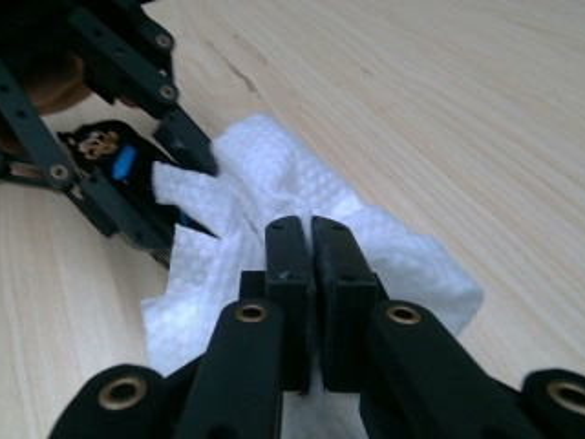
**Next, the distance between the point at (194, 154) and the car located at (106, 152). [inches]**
1.4

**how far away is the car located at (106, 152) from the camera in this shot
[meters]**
0.152

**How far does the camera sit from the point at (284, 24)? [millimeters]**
348

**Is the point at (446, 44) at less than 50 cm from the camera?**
yes

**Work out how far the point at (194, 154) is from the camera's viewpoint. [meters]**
0.159

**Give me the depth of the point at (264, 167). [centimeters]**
12.5

